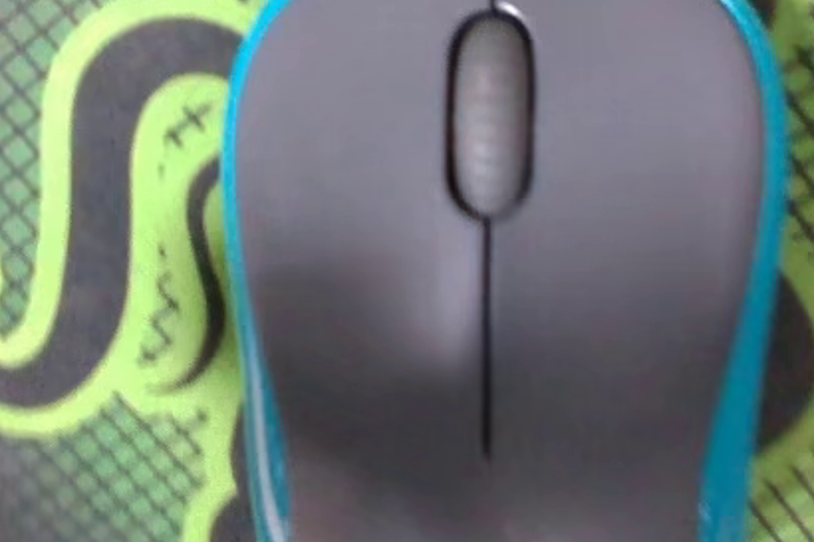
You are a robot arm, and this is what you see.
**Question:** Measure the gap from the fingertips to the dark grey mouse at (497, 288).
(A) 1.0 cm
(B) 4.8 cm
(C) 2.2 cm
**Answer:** (C)

